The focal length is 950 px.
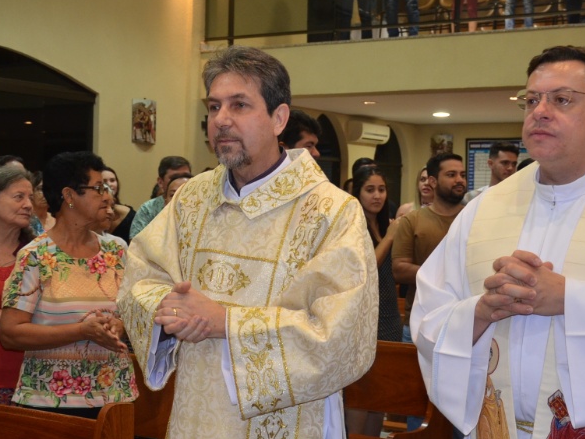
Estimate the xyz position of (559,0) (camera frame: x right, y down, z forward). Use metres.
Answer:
(2.36, -1.93, 8.23)

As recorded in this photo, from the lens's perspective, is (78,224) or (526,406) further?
(78,224)

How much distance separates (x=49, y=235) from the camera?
3.38 metres

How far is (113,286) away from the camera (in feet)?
11.1

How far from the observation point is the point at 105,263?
11.2ft

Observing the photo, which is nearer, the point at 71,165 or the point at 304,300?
the point at 304,300

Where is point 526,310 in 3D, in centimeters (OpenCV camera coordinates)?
(54, 21, 218)

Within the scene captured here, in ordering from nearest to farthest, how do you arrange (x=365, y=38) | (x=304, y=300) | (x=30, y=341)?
(x=304, y=300) → (x=30, y=341) → (x=365, y=38)

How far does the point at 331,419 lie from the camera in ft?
8.02

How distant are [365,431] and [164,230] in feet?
9.29

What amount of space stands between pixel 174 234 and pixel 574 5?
648 centimetres

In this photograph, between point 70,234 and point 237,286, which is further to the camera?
point 70,234

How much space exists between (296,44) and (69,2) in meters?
2.29

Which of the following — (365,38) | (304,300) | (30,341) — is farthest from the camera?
(365,38)

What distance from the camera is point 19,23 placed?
8533 millimetres

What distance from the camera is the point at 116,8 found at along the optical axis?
958cm

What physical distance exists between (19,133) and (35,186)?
3.27m

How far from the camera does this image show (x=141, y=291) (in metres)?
2.44

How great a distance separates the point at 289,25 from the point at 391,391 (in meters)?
6.52

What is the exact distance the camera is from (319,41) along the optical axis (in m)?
9.78

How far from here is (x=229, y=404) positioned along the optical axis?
2.37 m

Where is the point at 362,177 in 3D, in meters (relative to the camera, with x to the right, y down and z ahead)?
(0.40, -0.24, 5.43)

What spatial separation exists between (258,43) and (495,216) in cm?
793
